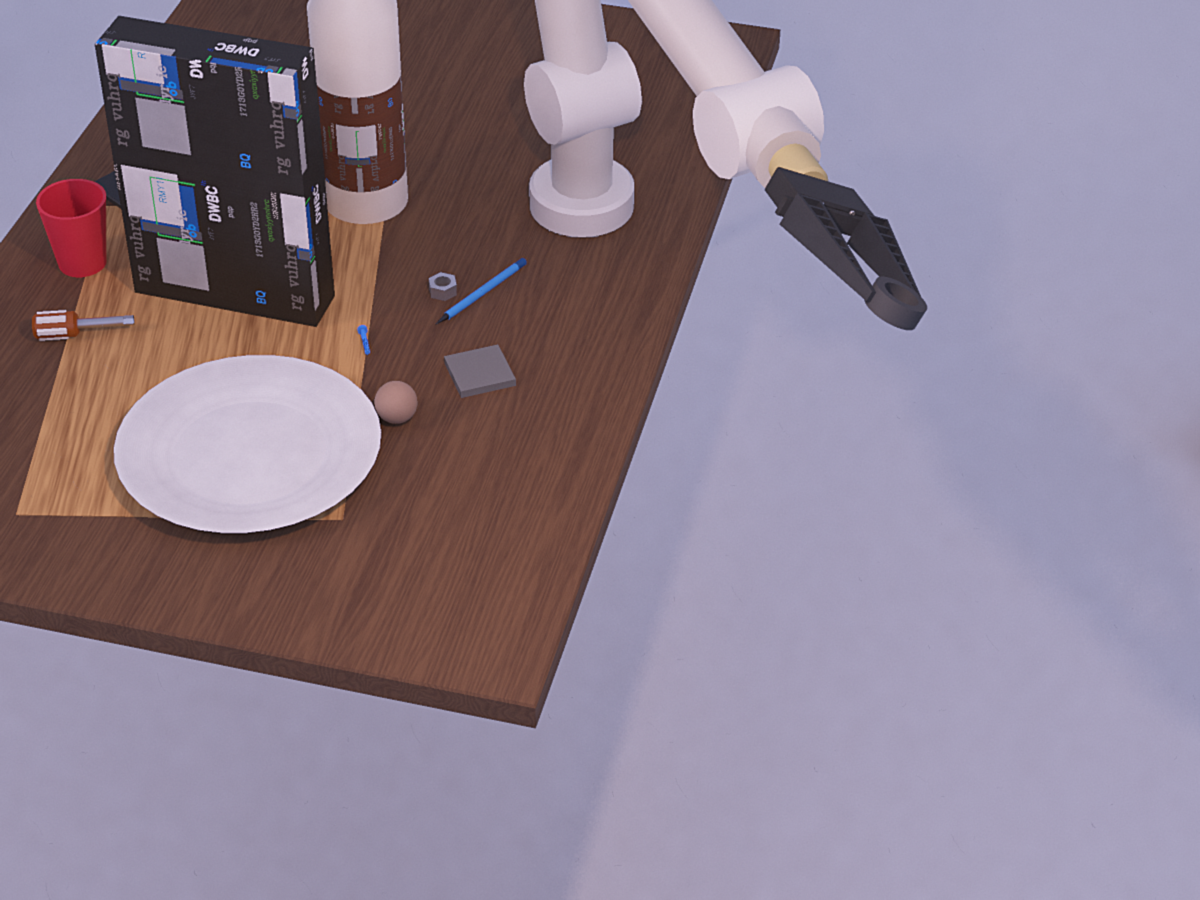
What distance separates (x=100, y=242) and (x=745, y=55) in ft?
2.222

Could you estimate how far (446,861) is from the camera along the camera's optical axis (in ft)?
8.807

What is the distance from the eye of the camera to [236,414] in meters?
2.103

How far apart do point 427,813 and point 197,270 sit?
84.0cm

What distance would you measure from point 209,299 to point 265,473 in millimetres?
257

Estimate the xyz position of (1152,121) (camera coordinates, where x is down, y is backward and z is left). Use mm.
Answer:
(-564, -3861, -948)

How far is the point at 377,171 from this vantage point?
229.2 centimetres

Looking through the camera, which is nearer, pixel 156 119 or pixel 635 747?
pixel 156 119

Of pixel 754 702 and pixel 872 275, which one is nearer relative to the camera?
pixel 754 702

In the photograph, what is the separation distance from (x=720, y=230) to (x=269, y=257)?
155.2 centimetres

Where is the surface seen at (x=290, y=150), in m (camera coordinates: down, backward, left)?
(-0.275, -2.067, 0.284)

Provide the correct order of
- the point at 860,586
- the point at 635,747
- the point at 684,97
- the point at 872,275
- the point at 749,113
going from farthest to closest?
the point at 872,275, the point at 860,586, the point at 635,747, the point at 684,97, the point at 749,113

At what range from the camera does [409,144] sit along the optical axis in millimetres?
2440

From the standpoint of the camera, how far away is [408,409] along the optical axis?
6.831ft

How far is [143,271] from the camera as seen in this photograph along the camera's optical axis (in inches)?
87.36

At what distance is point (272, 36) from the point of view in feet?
8.520

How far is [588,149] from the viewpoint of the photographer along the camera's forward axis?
2269mm
